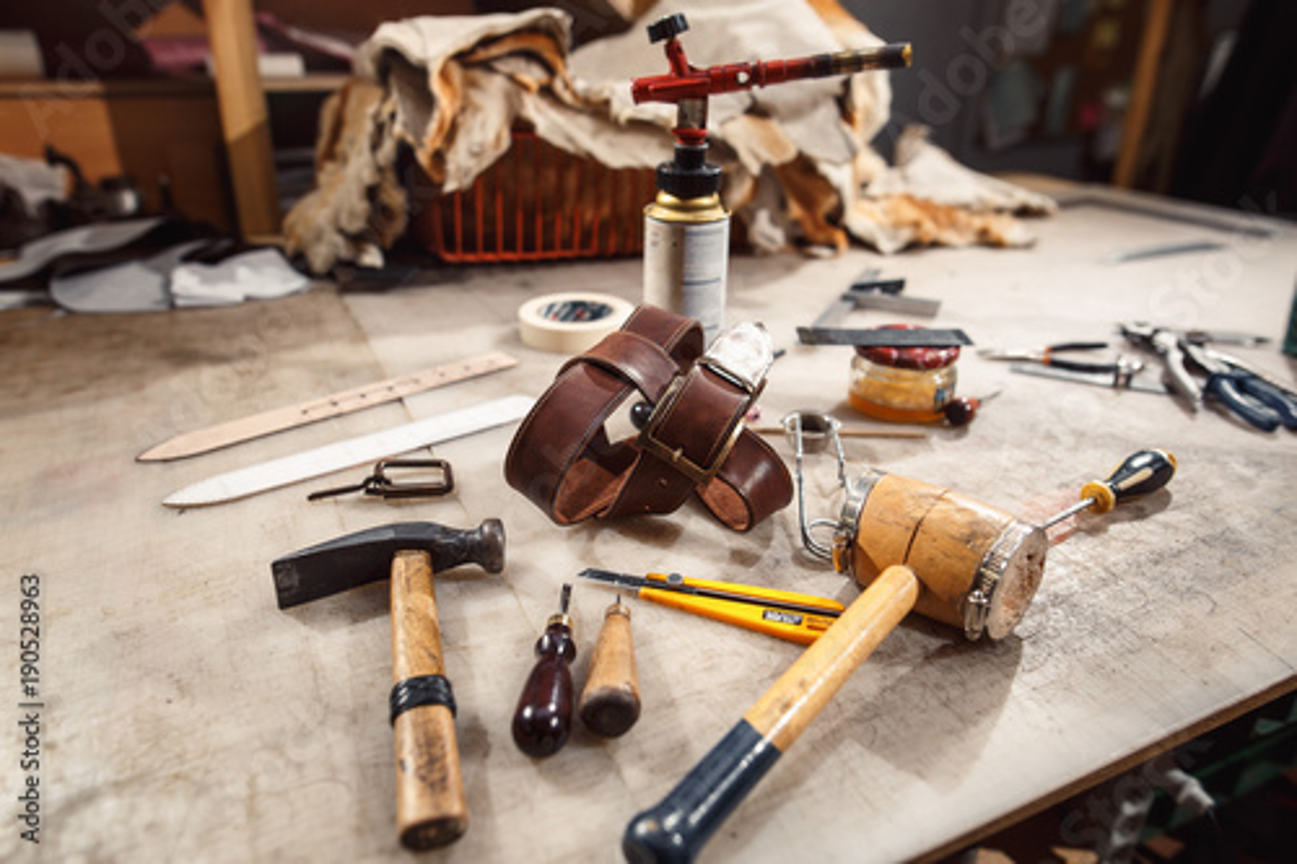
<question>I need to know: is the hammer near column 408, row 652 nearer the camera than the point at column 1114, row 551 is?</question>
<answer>yes</answer>
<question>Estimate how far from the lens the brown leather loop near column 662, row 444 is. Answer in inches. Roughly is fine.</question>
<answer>25 in</answer>
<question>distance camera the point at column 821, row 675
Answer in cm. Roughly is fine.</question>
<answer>49 cm</answer>
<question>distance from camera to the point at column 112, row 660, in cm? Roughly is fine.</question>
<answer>57 cm</answer>
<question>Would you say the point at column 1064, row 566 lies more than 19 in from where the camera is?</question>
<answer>yes</answer>
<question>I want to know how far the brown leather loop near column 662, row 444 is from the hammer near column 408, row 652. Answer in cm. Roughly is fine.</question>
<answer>21 cm</answer>
